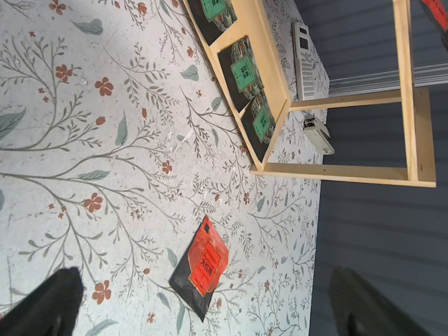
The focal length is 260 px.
**Question:** Under 50 cm from my fingertips to the red-orange label at column 201, row 276?
**Answer:** yes

